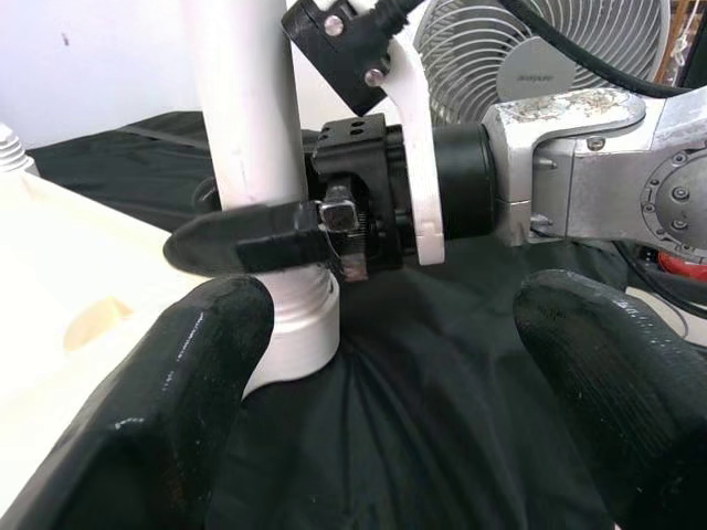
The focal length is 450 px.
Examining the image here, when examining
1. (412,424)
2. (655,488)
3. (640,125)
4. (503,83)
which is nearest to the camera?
(655,488)

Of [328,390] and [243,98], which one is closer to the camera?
[243,98]

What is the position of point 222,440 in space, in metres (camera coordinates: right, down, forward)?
(-0.022, 0.029, 0.074)

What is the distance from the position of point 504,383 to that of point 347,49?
0.157 m

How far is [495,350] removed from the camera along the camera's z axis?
0.734 feet

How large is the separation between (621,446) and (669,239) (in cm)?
11.4

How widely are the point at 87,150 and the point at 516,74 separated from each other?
43.1cm

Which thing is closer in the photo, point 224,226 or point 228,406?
point 228,406

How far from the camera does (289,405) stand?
8.07 inches

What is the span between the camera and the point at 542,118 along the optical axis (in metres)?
0.152

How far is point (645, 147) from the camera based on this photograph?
0.467 feet

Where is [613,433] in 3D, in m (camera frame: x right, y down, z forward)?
(0.038, 0.025, 0.067)

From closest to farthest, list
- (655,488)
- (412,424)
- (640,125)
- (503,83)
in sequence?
1. (655,488)
2. (640,125)
3. (412,424)
4. (503,83)

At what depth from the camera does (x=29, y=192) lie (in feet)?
1.032

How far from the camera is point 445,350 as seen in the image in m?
0.227

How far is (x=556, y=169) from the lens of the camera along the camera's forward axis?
0.152 metres

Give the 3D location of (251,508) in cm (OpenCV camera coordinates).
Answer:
(-3.8, 8.9, 16.6)

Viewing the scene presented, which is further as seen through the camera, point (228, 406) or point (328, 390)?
point (328, 390)

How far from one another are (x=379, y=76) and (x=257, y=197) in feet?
0.191

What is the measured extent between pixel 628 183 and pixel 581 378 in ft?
0.332

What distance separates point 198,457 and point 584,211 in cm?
14.5

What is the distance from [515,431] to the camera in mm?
189

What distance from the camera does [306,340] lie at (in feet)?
0.672
